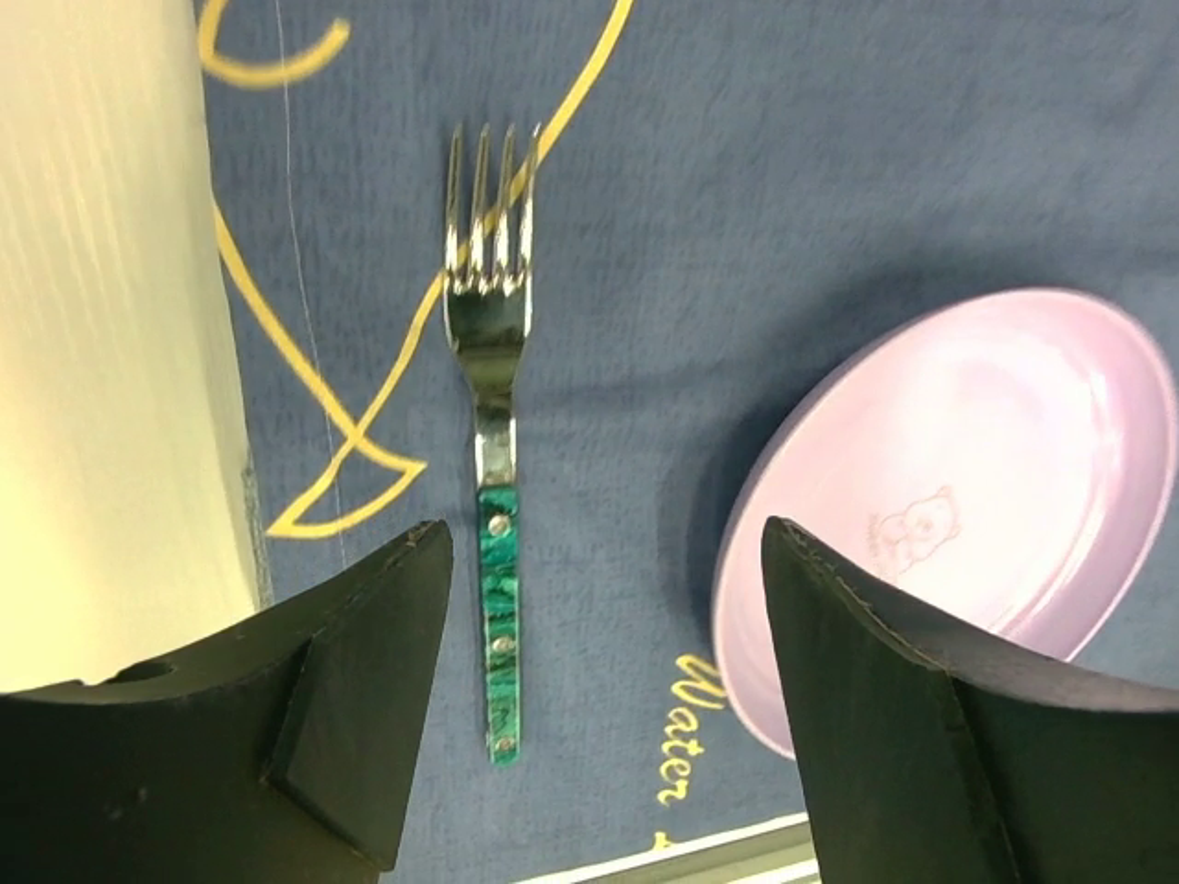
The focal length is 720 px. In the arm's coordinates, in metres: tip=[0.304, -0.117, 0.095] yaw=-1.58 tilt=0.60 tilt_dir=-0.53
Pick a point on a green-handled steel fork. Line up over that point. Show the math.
Green-handled steel fork: at (494, 479)
Going straight down, the gripper lands at: (526, 424)
Error right in the image ≈ -0.011 m
Error up in the image ≈ -0.016 m
Image right, in the arm's axes = (cos(yaw), sin(yaw)) = (cos(-1.58), sin(-1.58)) = (-0.009, -1.000)
Image up, in the arm's axes = (-sin(yaw), cos(yaw)) = (1.000, -0.009)
Move = error right × image right + error up × image up = -0.011 × (-0.009, -1.000) + (-0.016) × (1.000, -0.009) = (-0.016, 0.011) m
Target = tip + move = (0.304, -0.117) + (-0.016, 0.011) = (0.288, -0.106) m
Distance to move = √((-0.016)² + 0.011²) = 0.019 m
Lined up before moving (within 0.02 m)? 0.019 < 0.02, so yes
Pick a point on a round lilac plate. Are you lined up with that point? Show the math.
Round lilac plate: at (958, 500)
Going straight down, the gripper lands at: (526, 424)
Error right in the image ≈ 0.171 m
Error up in the image ≈ -0.052 m
Image right, in the arm's axes = (cos(yaw), sin(yaw)) = (cos(-1.58), sin(-1.58)) = (-0.009, -1.000)
Image up, in the arm's axes = (-sin(yaw), cos(yaw)) = (1.000, -0.009)
Move = error right × image right + error up × image up = 0.171 × (-0.009, -1.000) + (-0.052) × (1.000, -0.009) = (-0.054, -0.171) m
Target = tip + move = (0.304, -0.117) + (-0.054, -0.171) = (0.250, -0.288) m
Distance to move = √((-0.054)² + (-0.171)²) = 0.179 m
Lined up (within 0.02 m)? 0.179 ≥ 0.02, so no
